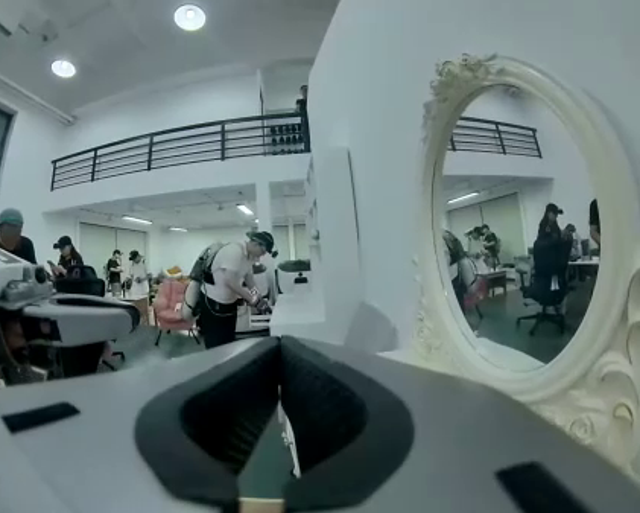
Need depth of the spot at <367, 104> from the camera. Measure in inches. 40.6 inches
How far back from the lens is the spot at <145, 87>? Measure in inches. 124.7 inches
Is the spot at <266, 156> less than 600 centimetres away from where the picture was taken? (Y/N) Y
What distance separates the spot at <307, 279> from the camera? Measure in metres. 2.811 metres
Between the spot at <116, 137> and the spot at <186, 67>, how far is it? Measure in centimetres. 214.5 centimetres
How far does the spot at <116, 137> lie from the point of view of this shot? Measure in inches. 128.4 inches
